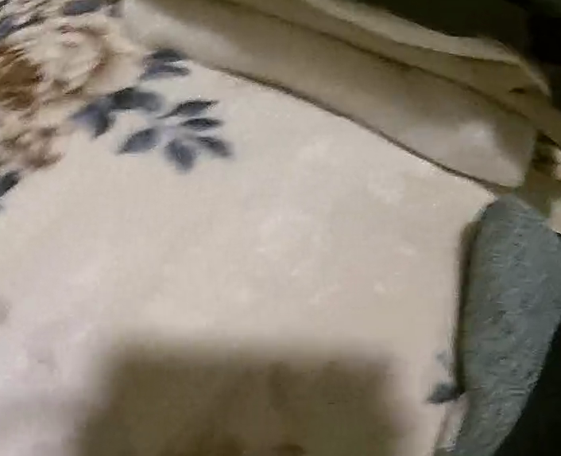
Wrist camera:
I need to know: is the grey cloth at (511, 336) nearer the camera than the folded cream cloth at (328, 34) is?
Yes
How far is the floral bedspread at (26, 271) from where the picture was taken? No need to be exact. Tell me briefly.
Around 17 cm.
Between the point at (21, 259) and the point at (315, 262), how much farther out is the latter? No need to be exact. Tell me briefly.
Roughly 3 cm farther from the camera.
